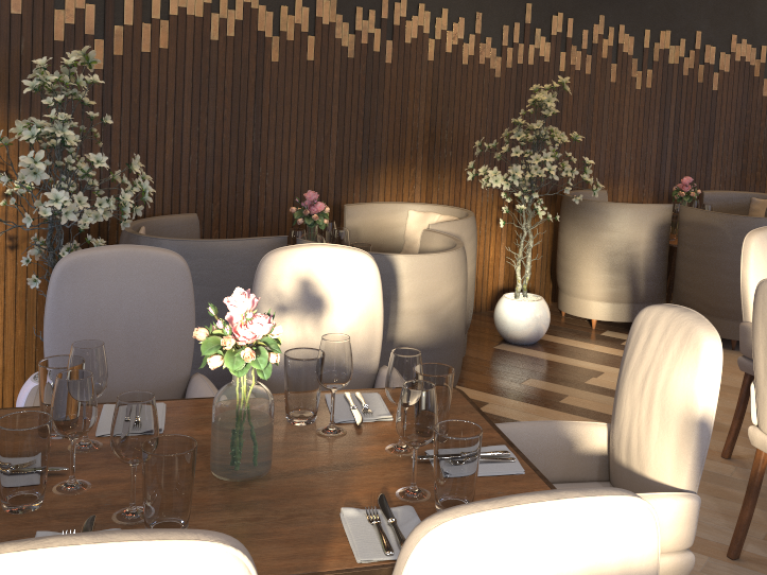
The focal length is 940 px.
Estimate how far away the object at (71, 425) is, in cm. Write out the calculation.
Endpoints: (73, 367), (73, 494)
Real size ≈ 26.5 cm
Apparent size = 494 - 367 = 127 px
Depth = focal length · real size / apparent size = 940 · 26.5 / 127 = 196.1 cm
